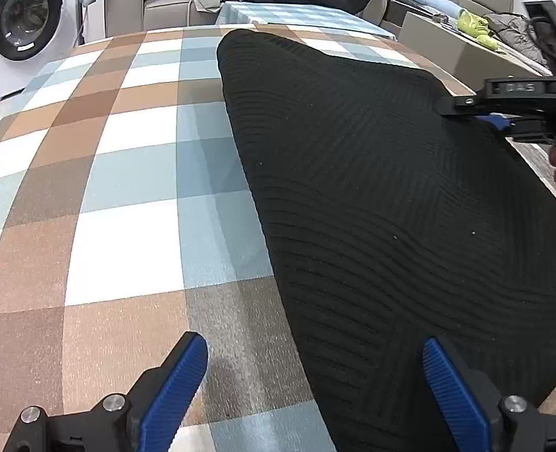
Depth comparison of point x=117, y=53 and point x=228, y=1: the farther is point x=228, y=1.
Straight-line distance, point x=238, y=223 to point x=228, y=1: 1.657 m.
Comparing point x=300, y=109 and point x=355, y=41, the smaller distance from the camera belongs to point x=300, y=109.
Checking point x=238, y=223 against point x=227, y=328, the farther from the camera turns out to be point x=238, y=223.
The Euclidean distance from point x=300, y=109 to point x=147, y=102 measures 0.179 m.
